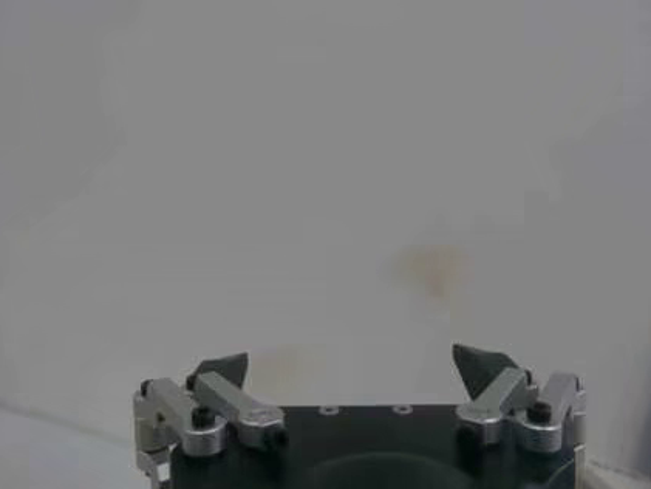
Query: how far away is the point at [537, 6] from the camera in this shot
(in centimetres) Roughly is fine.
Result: ~63 cm
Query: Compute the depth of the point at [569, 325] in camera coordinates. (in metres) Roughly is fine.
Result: ~0.65 m
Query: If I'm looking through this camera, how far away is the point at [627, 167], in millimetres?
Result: ~646 mm
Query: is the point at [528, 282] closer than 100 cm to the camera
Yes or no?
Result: Yes
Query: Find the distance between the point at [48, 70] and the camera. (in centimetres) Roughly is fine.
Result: ~63 cm
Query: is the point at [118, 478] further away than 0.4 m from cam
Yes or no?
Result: Yes
